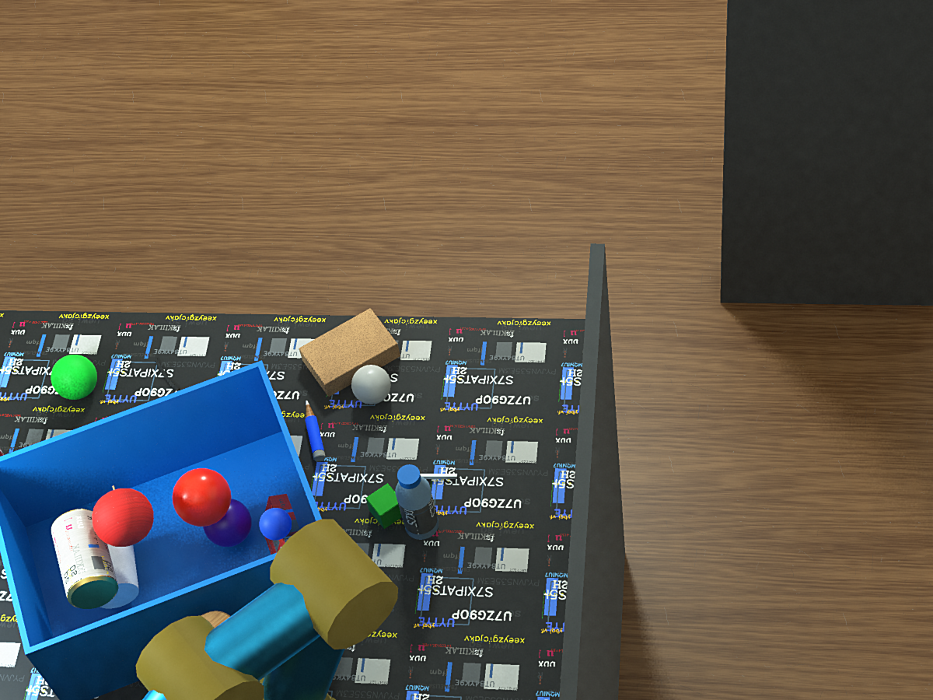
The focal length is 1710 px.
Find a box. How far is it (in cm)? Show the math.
Pixel: (348, 351)
Endpoints: (312, 373), (387, 330)
Size in pixels = sqrt((387 - 312)^2 + (373 - 330)^2) = 86 px
Actual size ≈ 12.7 cm
Depth = focal length * actual size / size in pixels = 1710 * 12.7 / 86 = 252.5 cm
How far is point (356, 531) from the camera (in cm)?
235.6
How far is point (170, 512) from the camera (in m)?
2.402
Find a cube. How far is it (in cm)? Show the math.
Pixel: (384, 505)
Endpoints: (375, 491), (395, 521)
Size in pixels = sqrt((395 - 375)^2 + (521 - 491)^2) = 36 px
Actual size ≈ 4.9 cm
Depth = focal length * actual size / size in pixels = 1710 * 4.9 / 36 = 232.8 cm
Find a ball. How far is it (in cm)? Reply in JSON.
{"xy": [275, 523], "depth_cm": 224.2}
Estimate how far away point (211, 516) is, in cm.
226.7
